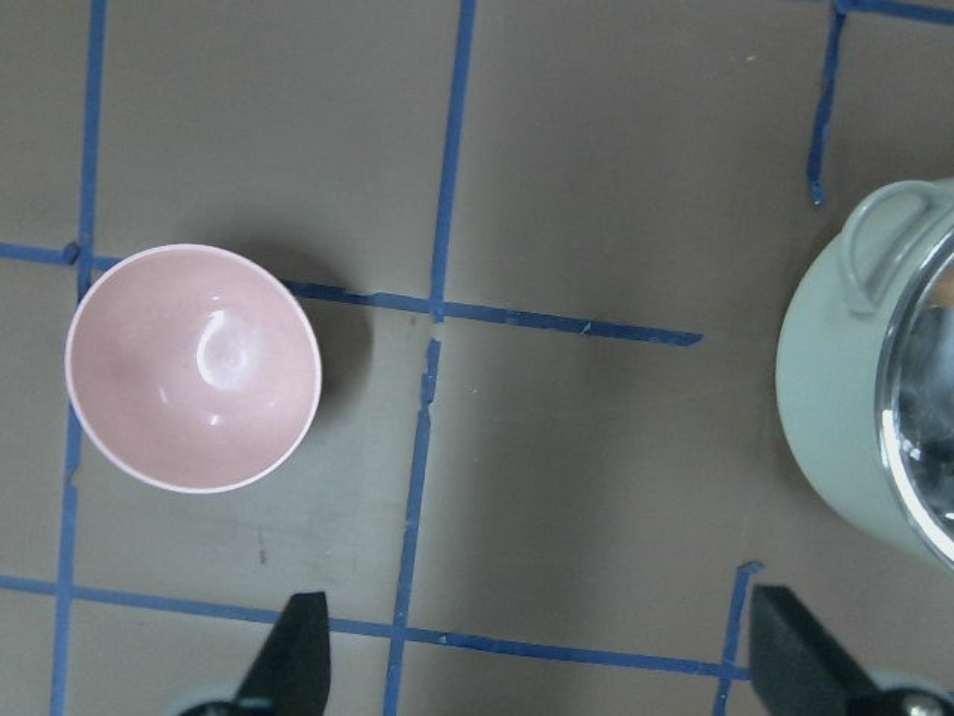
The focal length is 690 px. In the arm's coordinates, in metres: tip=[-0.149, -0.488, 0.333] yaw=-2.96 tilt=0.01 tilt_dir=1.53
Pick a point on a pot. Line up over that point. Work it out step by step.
Pot: pixel (835, 404)
Spot straight below the gripper: (499, 385)
Gap right in the picture ≈ 0.204 m
Gap up in the picture ≈ -0.002 m
Picture right, in the arm's axes = (cos(yaw), sin(yaw)) = (cos(-2.96), sin(-2.96)) = (-0.984, -0.181)
Picture up, in the arm's axes = (-sin(yaw), cos(yaw)) = (0.181, -0.984)
Move = gap right * picture right + gap up * picture up = 0.204 * (-0.984, -0.181) + (-0.002) * (0.181, -0.984) = (-0.201, -0.035) m
Goal = tip + move = (-0.149, -0.488) + (-0.201, -0.035) = (-0.350, -0.523) m
Length of the move = sqrt((-0.201)^2 + (-0.035)^2) = 0.204 m
Lined up before moving (within 0.02 m)? 0.204 >= 0.02, so no
